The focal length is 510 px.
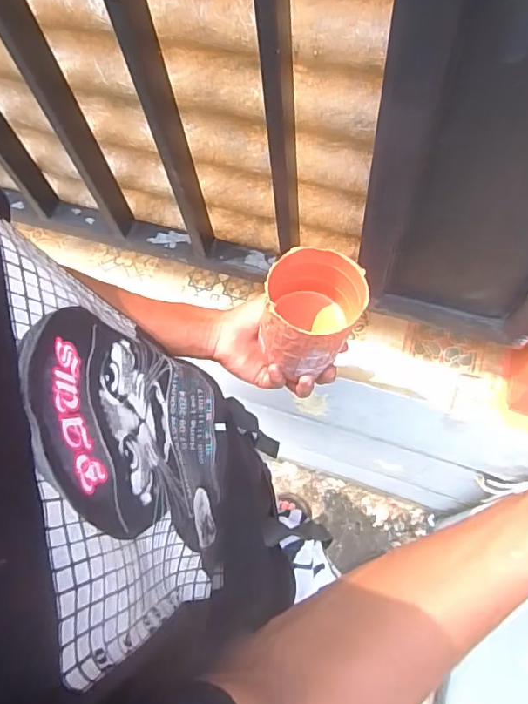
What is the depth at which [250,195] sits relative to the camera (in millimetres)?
589

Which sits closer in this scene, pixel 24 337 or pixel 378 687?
pixel 24 337

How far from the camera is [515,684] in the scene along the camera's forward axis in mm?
1129

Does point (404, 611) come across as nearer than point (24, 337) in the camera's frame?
No

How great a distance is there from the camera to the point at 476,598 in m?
0.288

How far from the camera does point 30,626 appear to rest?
0.662 feet

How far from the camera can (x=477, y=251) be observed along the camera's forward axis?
49.1cm

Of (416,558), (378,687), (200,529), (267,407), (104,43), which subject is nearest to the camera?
(378,687)

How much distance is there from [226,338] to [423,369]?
29.8cm

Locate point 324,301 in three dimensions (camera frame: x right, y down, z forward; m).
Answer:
(0.063, -0.056, 0.515)

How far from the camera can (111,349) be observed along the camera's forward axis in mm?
322

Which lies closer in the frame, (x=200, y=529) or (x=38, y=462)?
(x=38, y=462)

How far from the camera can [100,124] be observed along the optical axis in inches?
22.19

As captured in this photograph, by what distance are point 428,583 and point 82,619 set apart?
7.25 inches

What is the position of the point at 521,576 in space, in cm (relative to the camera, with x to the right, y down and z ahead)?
(13.8, 11.7, 28.3)

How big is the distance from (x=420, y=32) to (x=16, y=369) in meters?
0.306

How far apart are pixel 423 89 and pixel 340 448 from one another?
2.746 ft

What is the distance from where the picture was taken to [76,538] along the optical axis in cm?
23.8

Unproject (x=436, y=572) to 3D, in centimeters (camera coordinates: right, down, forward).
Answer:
(9.8, 12.1, 30.3)

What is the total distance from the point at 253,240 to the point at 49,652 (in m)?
0.530

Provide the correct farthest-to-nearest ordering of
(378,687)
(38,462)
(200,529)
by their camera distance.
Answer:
(200,529)
(378,687)
(38,462)

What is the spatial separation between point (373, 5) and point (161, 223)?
414mm

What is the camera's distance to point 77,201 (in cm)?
71.6
